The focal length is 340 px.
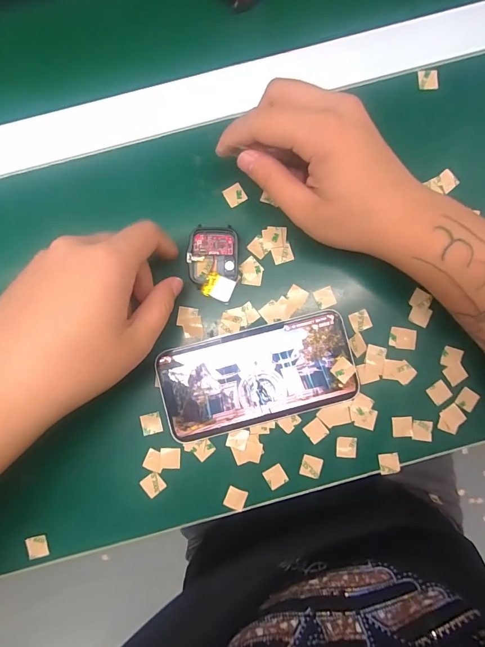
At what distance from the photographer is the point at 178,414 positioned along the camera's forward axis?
25.4cm

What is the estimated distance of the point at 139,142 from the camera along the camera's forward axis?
10.71 inches

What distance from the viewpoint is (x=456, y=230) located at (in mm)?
210

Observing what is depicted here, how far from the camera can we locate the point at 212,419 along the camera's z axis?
25.5 cm

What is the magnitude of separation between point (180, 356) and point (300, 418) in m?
0.104

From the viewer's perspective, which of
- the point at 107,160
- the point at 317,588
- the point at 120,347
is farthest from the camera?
the point at 107,160

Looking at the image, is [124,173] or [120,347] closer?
[120,347]

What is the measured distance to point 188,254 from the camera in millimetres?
255

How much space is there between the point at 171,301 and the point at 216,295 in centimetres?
3.6

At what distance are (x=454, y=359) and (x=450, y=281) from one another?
0.081 m

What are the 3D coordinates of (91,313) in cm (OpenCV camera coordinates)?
(-7.8, -0.5, 17.6)

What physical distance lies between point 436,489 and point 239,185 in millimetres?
440

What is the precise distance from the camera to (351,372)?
257 millimetres

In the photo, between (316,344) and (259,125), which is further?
(316,344)

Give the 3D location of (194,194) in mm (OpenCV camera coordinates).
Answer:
(-38, -102, 272)

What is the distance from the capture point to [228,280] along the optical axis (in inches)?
9.92

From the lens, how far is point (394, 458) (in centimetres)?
26.4

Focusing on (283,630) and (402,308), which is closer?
(283,630)

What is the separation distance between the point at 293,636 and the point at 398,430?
15.0 centimetres

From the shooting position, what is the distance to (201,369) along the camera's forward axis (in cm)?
25.6

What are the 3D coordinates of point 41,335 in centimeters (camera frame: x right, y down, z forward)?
(-10.0, 0.6, 17.0)

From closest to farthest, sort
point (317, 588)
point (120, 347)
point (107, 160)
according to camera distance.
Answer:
point (120, 347) < point (317, 588) < point (107, 160)

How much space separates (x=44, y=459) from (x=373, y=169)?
300 mm
